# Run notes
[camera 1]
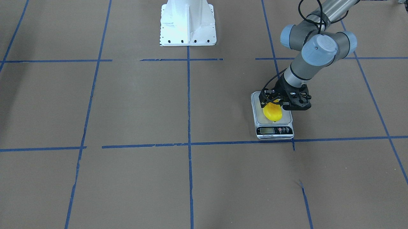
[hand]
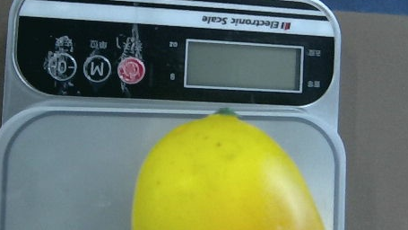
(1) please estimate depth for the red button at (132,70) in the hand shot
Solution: 178mm
